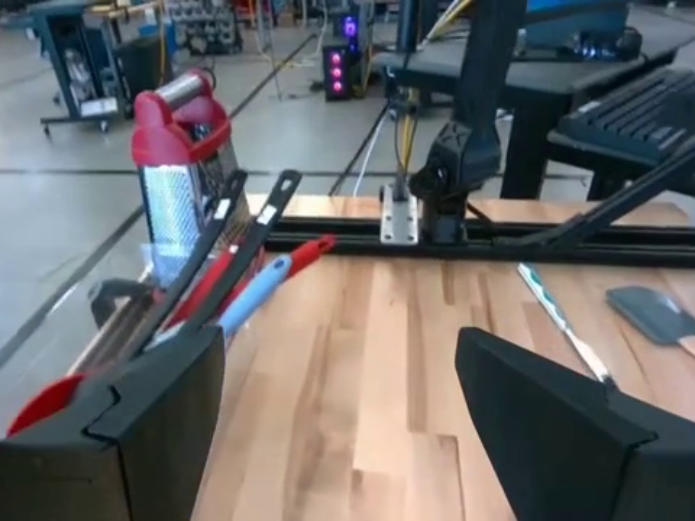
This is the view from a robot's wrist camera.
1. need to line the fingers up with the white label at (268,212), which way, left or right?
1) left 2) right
1
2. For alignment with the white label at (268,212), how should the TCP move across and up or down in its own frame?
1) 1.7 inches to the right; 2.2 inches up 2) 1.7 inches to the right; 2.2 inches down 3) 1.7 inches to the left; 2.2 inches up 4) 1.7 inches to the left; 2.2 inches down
4
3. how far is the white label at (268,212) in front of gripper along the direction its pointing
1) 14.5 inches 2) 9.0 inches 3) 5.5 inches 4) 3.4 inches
1
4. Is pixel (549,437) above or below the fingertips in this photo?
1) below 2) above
1
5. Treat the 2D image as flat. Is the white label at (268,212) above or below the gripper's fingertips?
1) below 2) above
2
